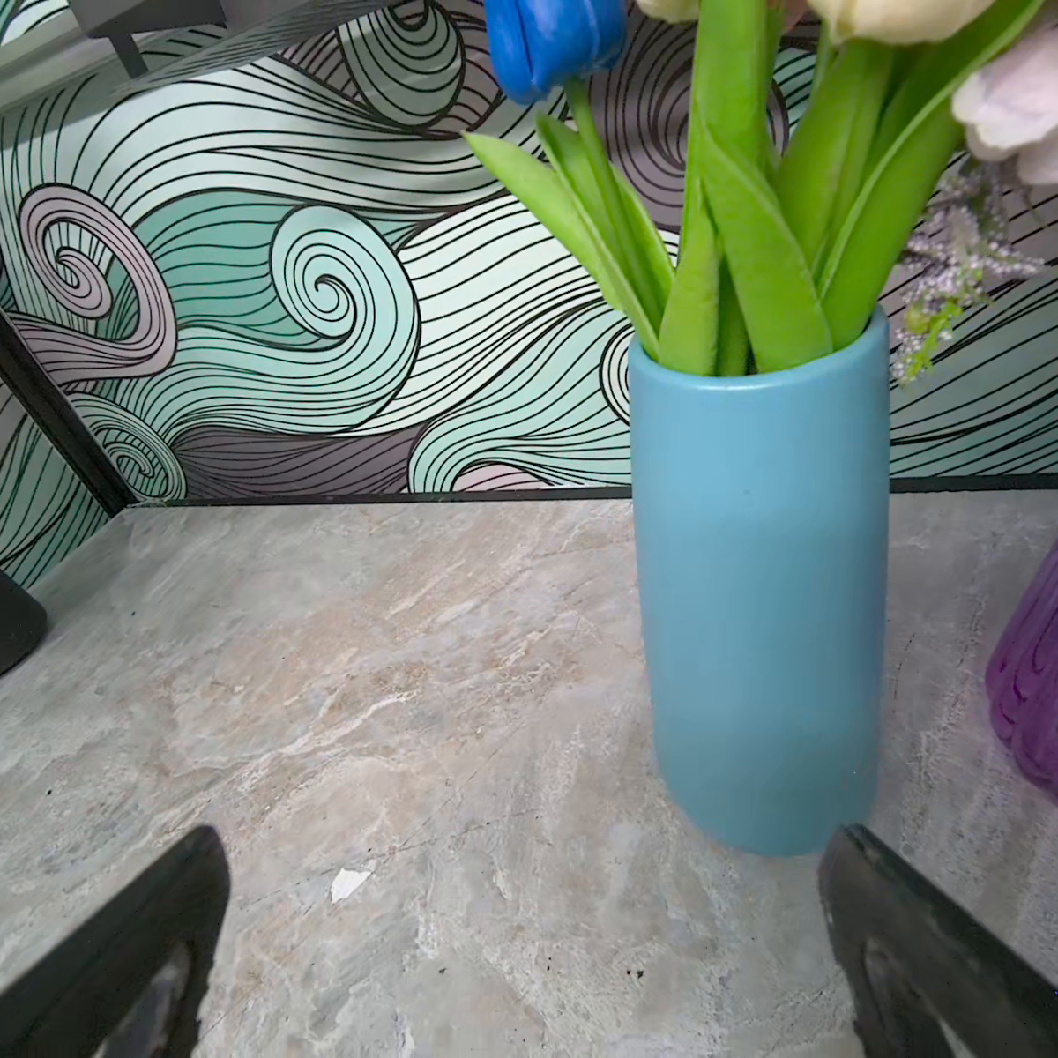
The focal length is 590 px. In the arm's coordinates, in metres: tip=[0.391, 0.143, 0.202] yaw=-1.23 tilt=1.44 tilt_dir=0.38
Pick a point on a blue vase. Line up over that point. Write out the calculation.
Blue vase: pixel (762, 453)
Where the gripper would land: below the image
Gap right in the image ≈ 0.069 m
Gap up in the image ≈ 0.100 m
Image right, in the arm's axes = (cos(yaw), sin(yaw)) = (cos(-1.23), sin(-1.23)) = (0.334, -0.942)
Image up, in the arm's axes = (-sin(yaw), cos(yaw)) = (0.942, 0.334)
Move = gap right * image right + gap up * image up = 0.069 * (0.334, -0.942) + 0.100 * (0.942, 0.334) = (0.117, -0.032) m
Goal = tip + move = (0.391, 0.143) + (0.117, -0.032) = (0.508, 0.111) m
Distance to move = sqrt(0.117^2 + (-0.032)^2) = 0.121 m
Lined up before moving (within 0.02 m)? 0.121 >= 0.02, so no
